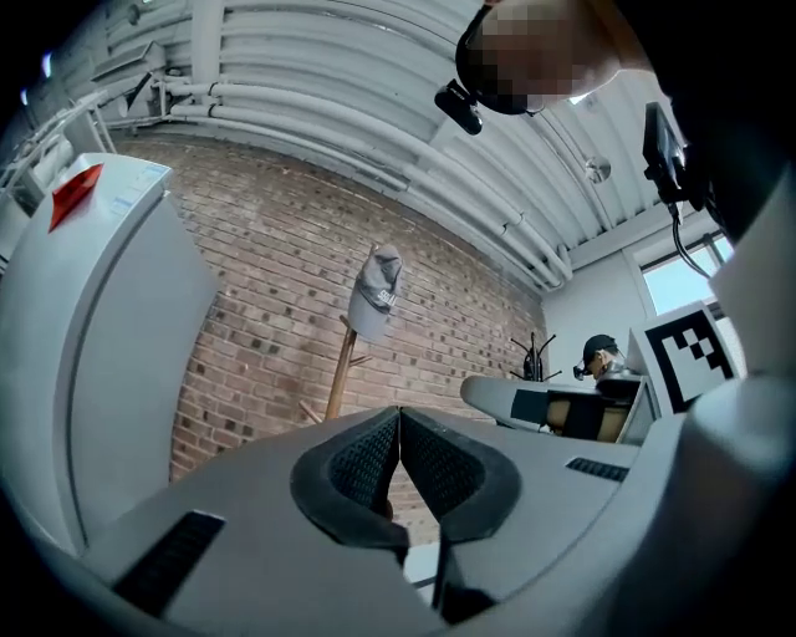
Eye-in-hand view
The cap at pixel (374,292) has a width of 10.7 centimetres.
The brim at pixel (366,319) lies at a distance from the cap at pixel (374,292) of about 6.7 centimetres.
